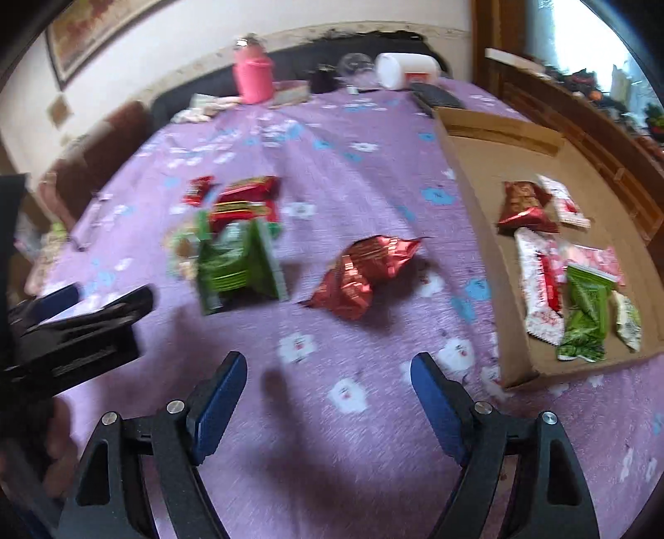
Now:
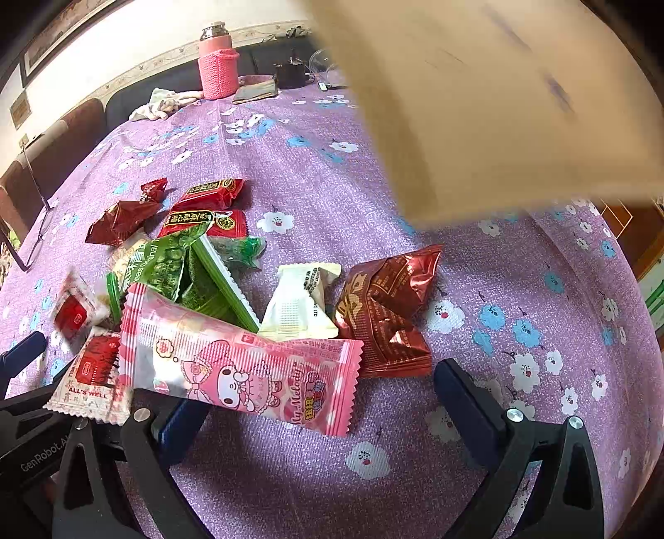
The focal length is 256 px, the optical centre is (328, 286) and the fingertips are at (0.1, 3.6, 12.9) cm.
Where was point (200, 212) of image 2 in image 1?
[240, 202]
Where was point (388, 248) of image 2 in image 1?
[386, 229]
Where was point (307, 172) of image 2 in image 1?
[329, 170]
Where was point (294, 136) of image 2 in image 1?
[318, 140]
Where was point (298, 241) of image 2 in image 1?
[316, 224]
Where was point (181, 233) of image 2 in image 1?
[229, 219]
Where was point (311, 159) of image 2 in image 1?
[332, 159]
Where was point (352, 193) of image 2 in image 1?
[363, 187]
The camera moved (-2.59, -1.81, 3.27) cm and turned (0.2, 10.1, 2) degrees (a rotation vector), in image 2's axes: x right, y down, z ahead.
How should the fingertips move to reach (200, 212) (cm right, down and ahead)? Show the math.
Same point in image 1: (240, 202)
Lens distortion: too large to triangulate
Depth ~ 15.2 cm
Right of the camera ~ -8.6 cm
Down from the camera ~ -5.0 cm
Offset = (right, down, depth) - fingertips = (-8.6, -5.0, 15.2) - (0.1, 3.6, 12.9) = (-8.7, -8.6, 2.3) cm
Is that point where the fingertips would close? no
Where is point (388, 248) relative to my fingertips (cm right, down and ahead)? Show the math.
Same point in image 1: (386, 229)
Lens distortion: small
With the camera's turn undone = (386, 229) rotated by (-0.2, -10.1, -2) degrees = (338, 230)
Disparity in x = 338 - 388 = -50 px
Pixels from centre = 338 - 328 = 10 px
Depth = (focal length * move right - pixels from centre * move ahead) / disparity = (256 * (-2.59) - 10 * 3.27) / (-50) = (-663.04 - 32.7) / (-50) = -695.74 / (-50) = 13.9 cm
Right of the camera = (x - centre x) * depth / focal length = (388 - 328) * 13.9 / 256 = 3.3 cm
Down from the camera = (y - centre y) * depth / focal length = (248 - 286) * 13.9 / 256 = -2.1 cm
Offset = (right, down, depth) - fingertips = (3.3, -2.1, 13.9) - (0.1, 3.6, 12.9) = (3.2, -5.7, 1.0) cm
Is that point where the fingertips would close? no
